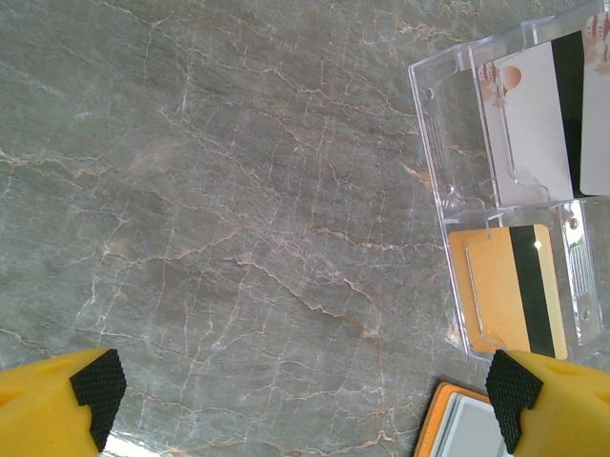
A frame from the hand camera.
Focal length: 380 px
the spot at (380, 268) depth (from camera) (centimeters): 22.6
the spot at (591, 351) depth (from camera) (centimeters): 31.0
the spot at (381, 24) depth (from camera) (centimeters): 21.8
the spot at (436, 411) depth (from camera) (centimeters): 24.3
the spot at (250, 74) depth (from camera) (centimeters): 18.8
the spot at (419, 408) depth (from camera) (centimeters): 24.5
